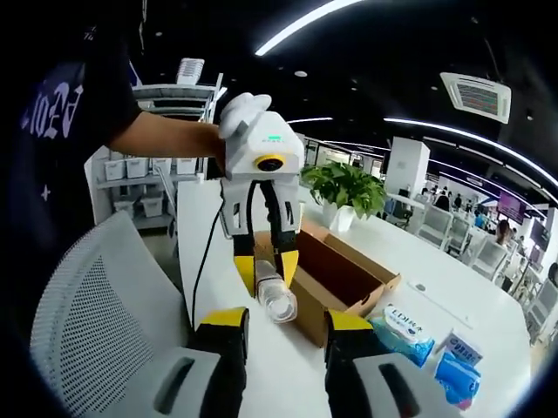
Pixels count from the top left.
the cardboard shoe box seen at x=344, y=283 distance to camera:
39.4 centimeters
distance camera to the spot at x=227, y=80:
298.5 centimeters
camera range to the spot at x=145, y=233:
191.4 centimeters
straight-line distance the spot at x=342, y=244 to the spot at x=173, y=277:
148.2 centimeters
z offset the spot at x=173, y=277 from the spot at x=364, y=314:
106.5 centimeters
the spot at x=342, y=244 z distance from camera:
58.1 centimeters
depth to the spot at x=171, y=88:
138.6 centimeters
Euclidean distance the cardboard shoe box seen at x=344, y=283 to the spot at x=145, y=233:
252.3 centimeters
